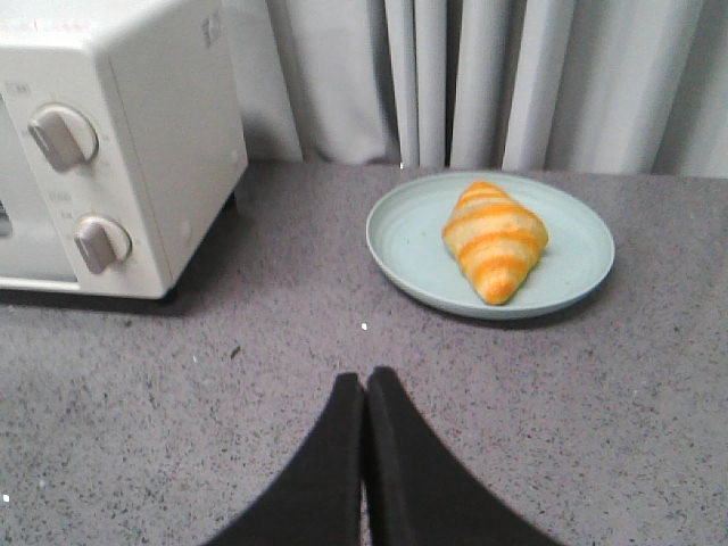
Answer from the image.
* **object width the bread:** 3.1 in.
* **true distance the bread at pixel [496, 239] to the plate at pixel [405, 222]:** 4.3 in.
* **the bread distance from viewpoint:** 17.1 in.
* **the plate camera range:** 20.4 in.
